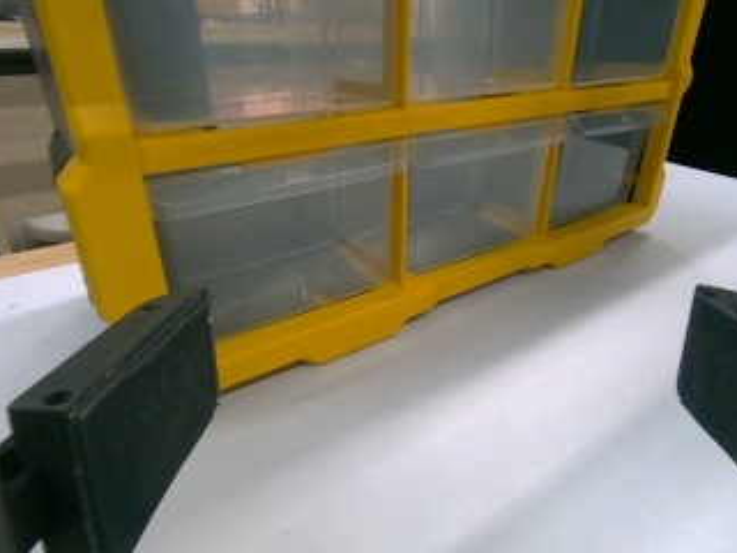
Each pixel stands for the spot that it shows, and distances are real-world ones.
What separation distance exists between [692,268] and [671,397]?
166 mm

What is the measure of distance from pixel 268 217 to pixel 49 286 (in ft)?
0.656

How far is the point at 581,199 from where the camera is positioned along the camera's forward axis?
35.6cm

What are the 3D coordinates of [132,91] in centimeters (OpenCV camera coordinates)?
(-8.1, -6.4, 17.3)

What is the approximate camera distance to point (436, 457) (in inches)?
8.13

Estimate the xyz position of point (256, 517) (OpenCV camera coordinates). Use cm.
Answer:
(-4.0, 8.8, 18.3)

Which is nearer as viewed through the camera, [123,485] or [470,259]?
[123,485]

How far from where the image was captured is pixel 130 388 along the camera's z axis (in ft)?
0.221

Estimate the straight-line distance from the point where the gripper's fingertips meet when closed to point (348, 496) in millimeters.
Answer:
113

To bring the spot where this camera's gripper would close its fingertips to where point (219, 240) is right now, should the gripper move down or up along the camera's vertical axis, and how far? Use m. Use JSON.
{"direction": "up", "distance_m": 0.022}

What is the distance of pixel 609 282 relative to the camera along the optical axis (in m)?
0.340

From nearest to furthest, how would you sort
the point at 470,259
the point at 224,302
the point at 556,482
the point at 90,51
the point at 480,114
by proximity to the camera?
the point at 90,51, the point at 556,482, the point at 224,302, the point at 480,114, the point at 470,259

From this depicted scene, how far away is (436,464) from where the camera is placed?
20.3cm

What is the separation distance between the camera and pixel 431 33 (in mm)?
233

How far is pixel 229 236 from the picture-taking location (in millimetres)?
216

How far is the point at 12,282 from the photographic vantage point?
1.110 feet

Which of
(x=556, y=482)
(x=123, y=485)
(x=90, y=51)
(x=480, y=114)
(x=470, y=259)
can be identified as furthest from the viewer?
(x=470, y=259)

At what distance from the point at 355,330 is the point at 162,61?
0.149 m

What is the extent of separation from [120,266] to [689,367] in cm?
17.6

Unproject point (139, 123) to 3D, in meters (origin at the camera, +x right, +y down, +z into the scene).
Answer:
(-0.080, -0.054, 0.177)

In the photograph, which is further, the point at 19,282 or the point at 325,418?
the point at 19,282

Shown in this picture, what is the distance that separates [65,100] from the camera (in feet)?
0.527

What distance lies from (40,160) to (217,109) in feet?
3.972

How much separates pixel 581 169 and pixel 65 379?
0.346 m

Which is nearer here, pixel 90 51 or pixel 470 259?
pixel 90 51

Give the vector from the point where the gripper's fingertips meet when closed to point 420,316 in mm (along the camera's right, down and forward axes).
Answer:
(16, 18, 189)

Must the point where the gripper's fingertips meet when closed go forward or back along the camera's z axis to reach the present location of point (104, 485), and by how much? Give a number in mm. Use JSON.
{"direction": "back", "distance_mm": 50}
